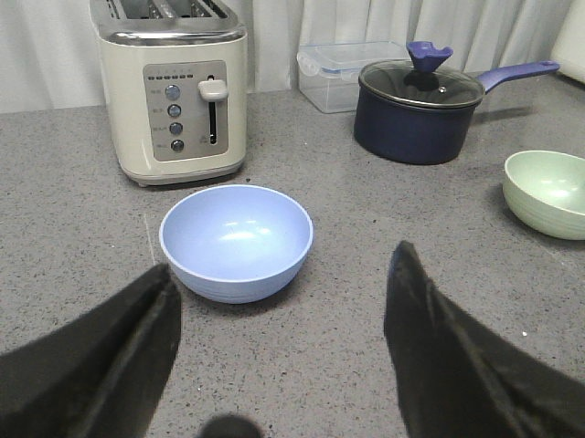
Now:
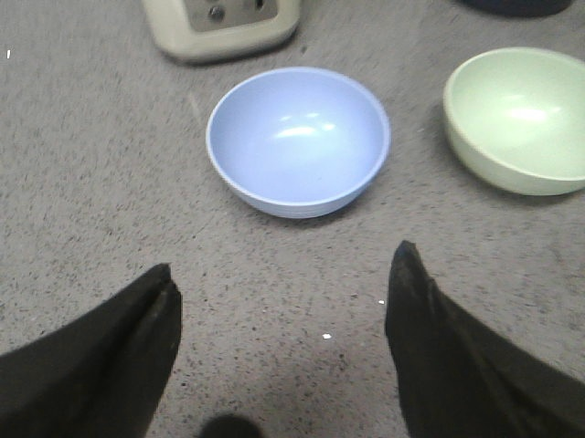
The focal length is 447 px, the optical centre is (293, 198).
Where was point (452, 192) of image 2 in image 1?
[369, 287]
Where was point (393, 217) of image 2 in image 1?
[320, 307]
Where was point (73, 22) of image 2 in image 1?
[48, 155]
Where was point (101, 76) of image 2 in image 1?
[67, 195]
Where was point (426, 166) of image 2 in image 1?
[348, 267]
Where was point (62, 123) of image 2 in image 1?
[24, 231]
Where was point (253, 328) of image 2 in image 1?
[187, 405]
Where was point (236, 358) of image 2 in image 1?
[168, 432]
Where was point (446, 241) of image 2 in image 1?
[365, 325]
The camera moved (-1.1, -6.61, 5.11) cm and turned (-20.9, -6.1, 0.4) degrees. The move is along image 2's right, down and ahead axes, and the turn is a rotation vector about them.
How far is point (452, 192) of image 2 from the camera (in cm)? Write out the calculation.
Same point in image 1: (369, 287)
Lens distortion: small
Corrected for the turn = (369, 287) rotated by (20.9, 6.1, -0.4) degrees = (419, 121)
Shift in y = 121 - 192 = -71 px
Pixels from centre = 121 - 198 = -77 px
Depth = (focal length × move down - pixels from centre × move ahead) / shift = (447 × (-6.61) - (-77) × 5.11) / (-71) = (-2954.67 - (-393.47)) / (-71) = -2561.2 / (-71) = 36.1 cm
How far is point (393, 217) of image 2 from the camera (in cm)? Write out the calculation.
Same point in image 1: (320, 307)
Lens distortion: small
Corrected for the turn = (320, 307) rotated by (20.9, 6.1, -0.4) degrees = (368, 141)
Shift in y = 141 - 217 = -76 px
Pixels from centre = 141 - 198 = -57 px
Depth = (focal length × move down - pixels from centre × move ahead) / shift = (447 × (-6.61) - (-57) × 5.11) / (-76) = (-2954.67 - (-291.27)) / (-76) = -2663.4 / (-76) = 35.0 cm
